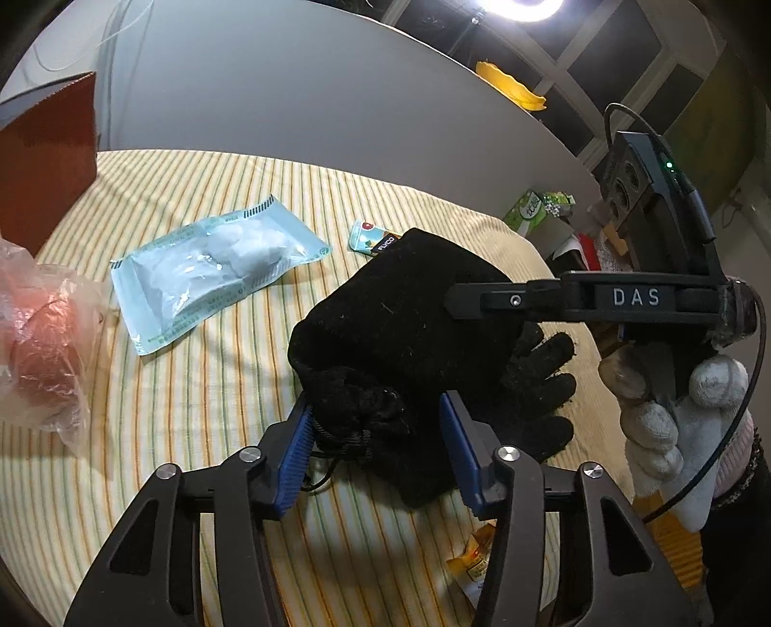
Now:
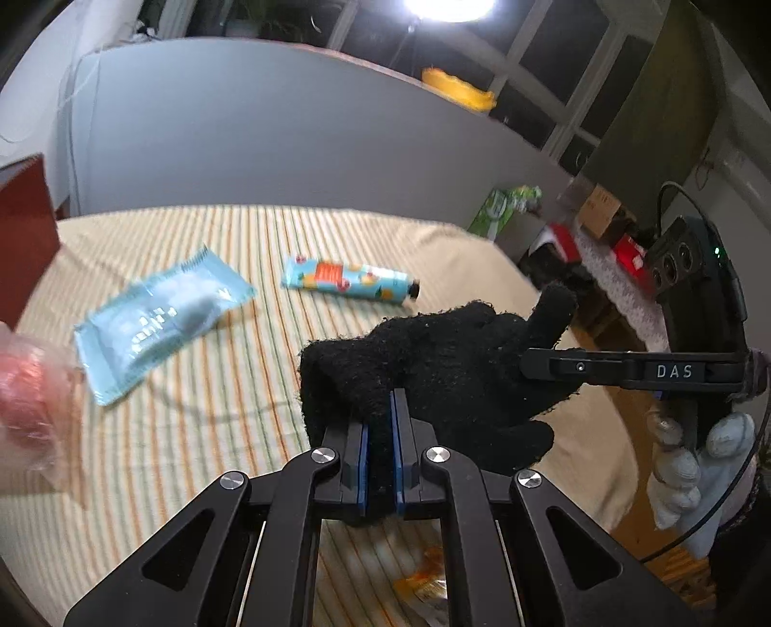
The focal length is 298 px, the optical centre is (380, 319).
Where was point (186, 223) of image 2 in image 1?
[244, 169]
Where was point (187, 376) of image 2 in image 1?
[248, 330]
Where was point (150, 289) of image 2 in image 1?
[209, 230]
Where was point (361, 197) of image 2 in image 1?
[401, 176]
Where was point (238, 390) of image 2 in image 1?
hidden
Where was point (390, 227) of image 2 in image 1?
[445, 210]
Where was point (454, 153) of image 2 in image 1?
[498, 147]
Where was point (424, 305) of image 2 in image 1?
hidden
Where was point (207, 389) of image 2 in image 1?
[271, 347]
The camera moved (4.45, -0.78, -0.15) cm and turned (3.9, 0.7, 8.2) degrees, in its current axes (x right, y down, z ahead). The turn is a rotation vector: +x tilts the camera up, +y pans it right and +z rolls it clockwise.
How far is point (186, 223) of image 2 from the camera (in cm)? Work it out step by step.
Same point in image 1: (244, 169)
Lens distortion: too large to triangulate
Depth ≈ 23.1 cm
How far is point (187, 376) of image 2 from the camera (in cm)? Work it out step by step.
Same point in image 1: (248, 330)
Lens distortion: too large to triangulate
Depth ≈ 14.8 cm
